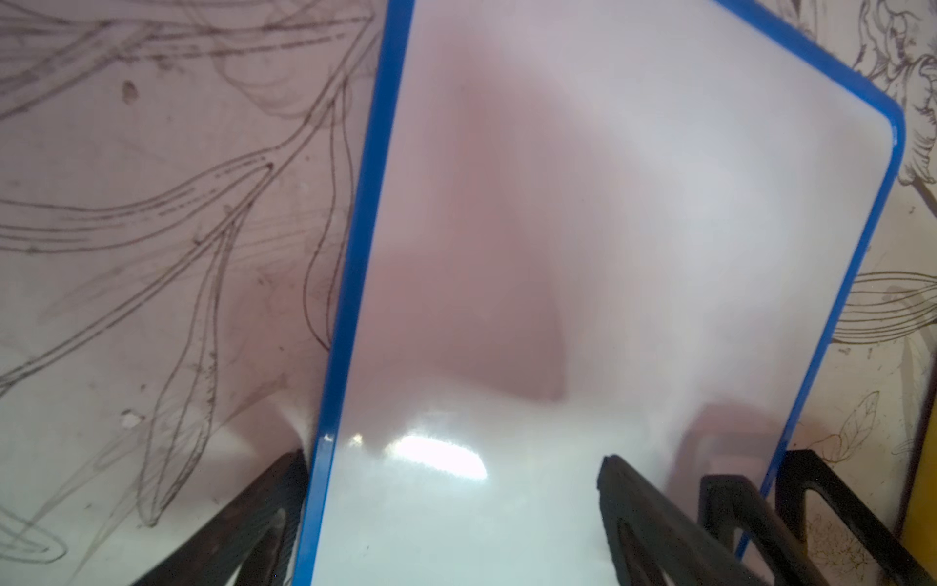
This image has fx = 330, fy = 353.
With the gripper as reference, the blue-edged whiteboard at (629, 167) sits to the right.
The z-distance from the camera to the blue-edged whiteboard is 0.104m.
